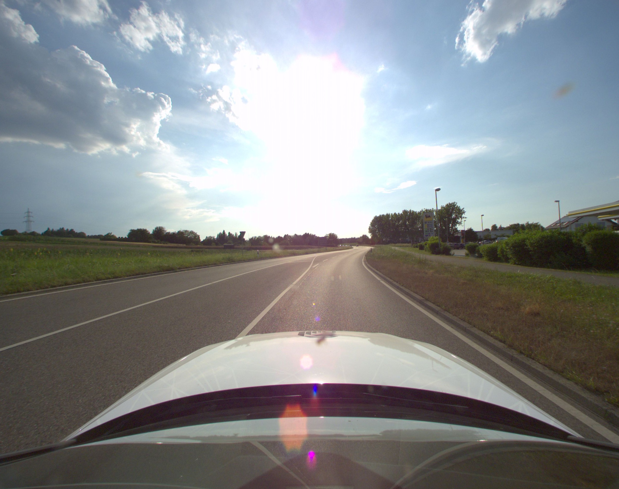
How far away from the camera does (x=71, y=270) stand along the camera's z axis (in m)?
9.68

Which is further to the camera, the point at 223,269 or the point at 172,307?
the point at 223,269

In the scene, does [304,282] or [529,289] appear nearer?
[529,289]

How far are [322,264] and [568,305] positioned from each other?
15232 millimetres

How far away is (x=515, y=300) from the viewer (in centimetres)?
497

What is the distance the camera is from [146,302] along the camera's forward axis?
20.7ft

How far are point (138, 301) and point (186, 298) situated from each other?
1248mm

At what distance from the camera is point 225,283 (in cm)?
932

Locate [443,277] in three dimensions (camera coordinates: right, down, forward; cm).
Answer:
(505, 134, 905)

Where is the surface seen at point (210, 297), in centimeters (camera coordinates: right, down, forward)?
(-311, 160, 697)

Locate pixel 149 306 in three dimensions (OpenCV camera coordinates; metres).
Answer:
(-4.11, 1.57, 5.80)

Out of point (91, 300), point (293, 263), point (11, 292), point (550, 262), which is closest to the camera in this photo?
point (91, 300)

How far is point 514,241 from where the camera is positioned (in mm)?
13212

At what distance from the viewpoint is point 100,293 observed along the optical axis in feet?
24.4

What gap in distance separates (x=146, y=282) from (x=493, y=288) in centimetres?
1247

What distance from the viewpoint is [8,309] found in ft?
18.1

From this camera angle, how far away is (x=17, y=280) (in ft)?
24.1

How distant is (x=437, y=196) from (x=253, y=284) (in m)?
27.4

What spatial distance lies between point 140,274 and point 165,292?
537 cm

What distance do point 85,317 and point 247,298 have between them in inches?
134

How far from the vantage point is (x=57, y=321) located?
464cm

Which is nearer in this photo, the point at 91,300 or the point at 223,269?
the point at 91,300

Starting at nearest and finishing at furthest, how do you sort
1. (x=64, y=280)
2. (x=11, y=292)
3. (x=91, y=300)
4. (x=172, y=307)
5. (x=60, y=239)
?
(x=172, y=307), (x=91, y=300), (x=11, y=292), (x=64, y=280), (x=60, y=239)
